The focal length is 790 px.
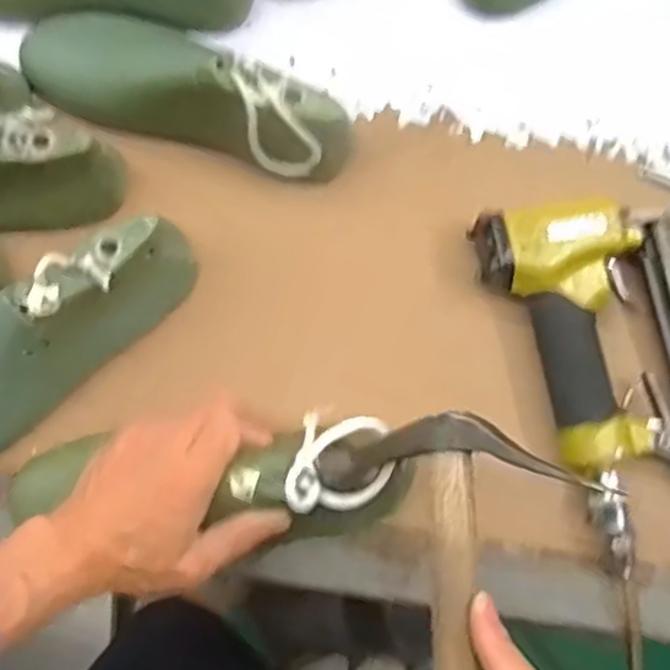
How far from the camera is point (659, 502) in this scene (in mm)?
513

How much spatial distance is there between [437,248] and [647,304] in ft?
0.47

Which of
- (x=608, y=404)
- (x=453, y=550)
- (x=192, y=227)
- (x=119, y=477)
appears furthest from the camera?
(x=192, y=227)

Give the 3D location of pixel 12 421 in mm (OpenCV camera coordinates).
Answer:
(-209, 55, 517)

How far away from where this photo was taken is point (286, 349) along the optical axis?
1.815ft

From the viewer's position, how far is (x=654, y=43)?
574mm

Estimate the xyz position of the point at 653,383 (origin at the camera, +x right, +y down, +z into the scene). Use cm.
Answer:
(20.7, 3.0, 51.9)

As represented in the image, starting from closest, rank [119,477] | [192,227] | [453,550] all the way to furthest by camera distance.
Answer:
1. [453,550]
2. [119,477]
3. [192,227]

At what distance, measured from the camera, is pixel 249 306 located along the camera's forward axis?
1.839 ft

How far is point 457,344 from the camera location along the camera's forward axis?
0.53 meters

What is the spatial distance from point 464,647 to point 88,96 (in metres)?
0.46

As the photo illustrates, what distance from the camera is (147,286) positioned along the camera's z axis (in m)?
0.51

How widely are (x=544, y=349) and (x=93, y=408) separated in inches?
12.01

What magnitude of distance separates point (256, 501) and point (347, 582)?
3.92 inches

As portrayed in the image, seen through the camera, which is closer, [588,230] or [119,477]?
[119,477]

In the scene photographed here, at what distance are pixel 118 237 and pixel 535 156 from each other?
298 millimetres

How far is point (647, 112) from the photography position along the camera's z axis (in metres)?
0.57

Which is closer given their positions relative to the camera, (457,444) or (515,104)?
(457,444)

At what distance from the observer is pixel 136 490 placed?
1.447 ft

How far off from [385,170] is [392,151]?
16 mm

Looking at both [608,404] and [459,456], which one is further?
[608,404]

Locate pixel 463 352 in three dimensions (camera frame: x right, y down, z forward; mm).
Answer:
(85, 10, 527)

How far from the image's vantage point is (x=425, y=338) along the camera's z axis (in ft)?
1.76
